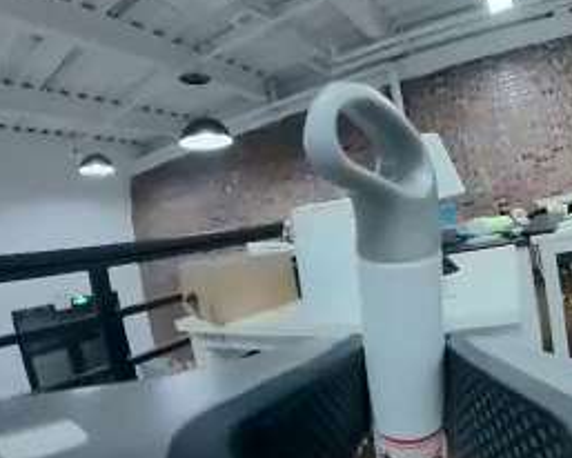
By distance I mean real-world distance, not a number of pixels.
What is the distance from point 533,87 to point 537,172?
0.88 m

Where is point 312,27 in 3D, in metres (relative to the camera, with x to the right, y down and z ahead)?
(0.159, -2.007, 3.067)

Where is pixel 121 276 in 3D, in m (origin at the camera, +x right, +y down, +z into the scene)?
(-2.926, 0.877, 6.219)

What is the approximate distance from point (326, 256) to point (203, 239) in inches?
37.85

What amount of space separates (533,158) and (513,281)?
2.85 m

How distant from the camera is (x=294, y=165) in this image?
430.7 cm

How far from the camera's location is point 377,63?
10.887ft

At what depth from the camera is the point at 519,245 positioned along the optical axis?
3.266 feet

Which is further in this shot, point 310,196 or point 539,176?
point 310,196

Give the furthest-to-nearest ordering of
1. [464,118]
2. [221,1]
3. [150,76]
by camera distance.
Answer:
[150,76] > [464,118] > [221,1]

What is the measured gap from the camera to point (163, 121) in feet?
17.24

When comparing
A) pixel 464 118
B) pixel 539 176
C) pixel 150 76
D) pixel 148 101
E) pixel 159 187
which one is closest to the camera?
pixel 539 176

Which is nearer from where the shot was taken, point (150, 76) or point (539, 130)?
point (539, 130)

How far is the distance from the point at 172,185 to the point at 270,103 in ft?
8.03

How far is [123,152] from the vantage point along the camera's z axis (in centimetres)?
626.8

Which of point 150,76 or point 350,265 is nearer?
point 350,265

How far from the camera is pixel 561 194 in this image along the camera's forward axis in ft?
7.93

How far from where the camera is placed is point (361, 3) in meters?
2.56

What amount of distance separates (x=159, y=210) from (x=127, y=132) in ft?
4.61

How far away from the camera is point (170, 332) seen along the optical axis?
640.6 centimetres

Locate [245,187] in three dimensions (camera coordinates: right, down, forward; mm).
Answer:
(-563, -561, 4853)

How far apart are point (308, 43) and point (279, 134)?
1513 millimetres

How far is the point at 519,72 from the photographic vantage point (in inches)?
98.43
